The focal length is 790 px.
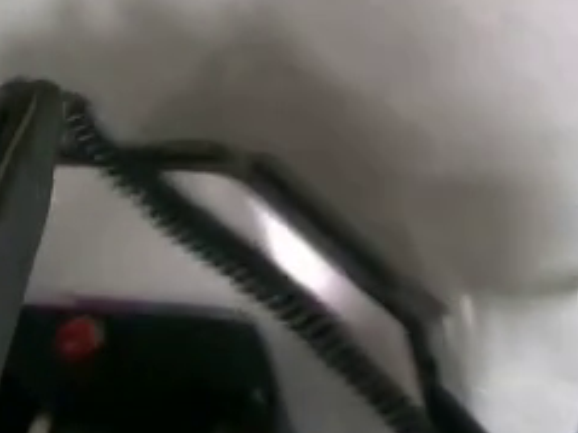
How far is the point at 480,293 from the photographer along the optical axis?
28.46 inches

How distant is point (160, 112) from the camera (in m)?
0.750

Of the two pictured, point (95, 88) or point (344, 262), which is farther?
point (95, 88)

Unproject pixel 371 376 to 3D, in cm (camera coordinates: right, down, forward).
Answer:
(4.9, 9.3, 48.0)

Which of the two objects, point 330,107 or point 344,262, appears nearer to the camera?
point 344,262

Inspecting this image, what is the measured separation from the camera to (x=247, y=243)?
476 millimetres

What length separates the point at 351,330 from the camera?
1.566ft

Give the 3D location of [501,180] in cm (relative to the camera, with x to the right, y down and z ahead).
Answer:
(18.4, -3.2, 68.6)

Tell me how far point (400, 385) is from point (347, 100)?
11.71 inches

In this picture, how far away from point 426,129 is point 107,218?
0.304 metres

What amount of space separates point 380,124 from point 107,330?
30.2 centimetres

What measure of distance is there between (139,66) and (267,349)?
13.62 inches

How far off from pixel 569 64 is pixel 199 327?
0.372 metres

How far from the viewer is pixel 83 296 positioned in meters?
0.538

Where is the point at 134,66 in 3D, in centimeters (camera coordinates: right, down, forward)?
(-14.6, -14.2, 74.4)

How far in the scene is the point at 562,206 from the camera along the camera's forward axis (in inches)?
26.74

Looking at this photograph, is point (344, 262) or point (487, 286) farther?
point (487, 286)

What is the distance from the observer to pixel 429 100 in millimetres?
682

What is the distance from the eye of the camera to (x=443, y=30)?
0.663 m

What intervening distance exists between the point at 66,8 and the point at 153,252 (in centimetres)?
34.5

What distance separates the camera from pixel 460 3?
0.653m
